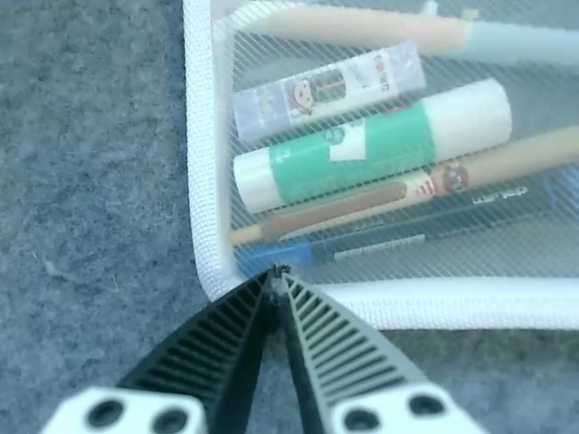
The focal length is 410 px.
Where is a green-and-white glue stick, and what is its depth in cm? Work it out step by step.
Location: (461, 121)
Endpoints: (238, 189), (510, 106)
Size in pixels = √((510 − 238)² + (189 − 106)²) = 284 px
Actual size ≈ 9.4 cm
Distance = focal length × actual size / size in pixels = 410 × 9.4 / 284 = 13.6 cm
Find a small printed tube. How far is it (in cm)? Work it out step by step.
Location: (373, 77)
Endpoints: (235, 119), (420, 63)
Size in pixels = √((420 − 235)² + (119 − 63)²) = 193 px
Actual size ≈ 6.8 cm
Distance = focal length × actual size / size in pixels = 410 × 6.8 / 193 = 14.4 cm
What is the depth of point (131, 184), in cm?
16.0
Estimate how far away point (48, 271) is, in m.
0.163
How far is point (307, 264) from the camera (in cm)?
14.4
